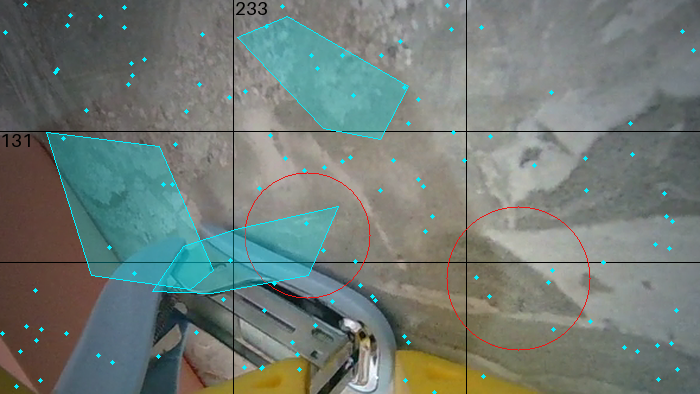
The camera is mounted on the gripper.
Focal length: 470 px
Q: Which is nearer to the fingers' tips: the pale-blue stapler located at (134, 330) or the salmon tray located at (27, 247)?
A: Among the pale-blue stapler located at (134, 330) and the salmon tray located at (27, 247), the end effector's fingertips are closer to the pale-blue stapler.
